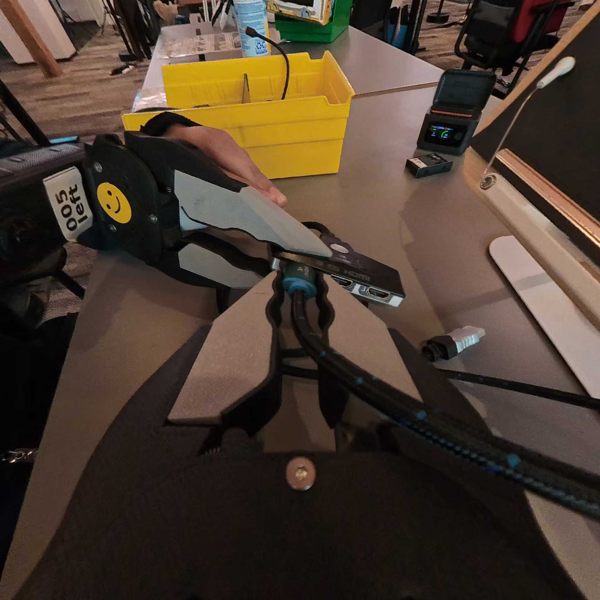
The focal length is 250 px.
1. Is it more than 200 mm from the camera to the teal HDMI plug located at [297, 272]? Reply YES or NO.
NO.
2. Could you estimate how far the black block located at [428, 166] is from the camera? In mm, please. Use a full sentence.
Looking through the camera, the black block located at [428, 166] is about 367 mm away.
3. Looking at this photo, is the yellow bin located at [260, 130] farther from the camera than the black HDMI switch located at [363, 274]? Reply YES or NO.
YES.
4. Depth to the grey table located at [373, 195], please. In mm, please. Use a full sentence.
The grey table located at [373, 195] has a depth from the camera of 357 mm.
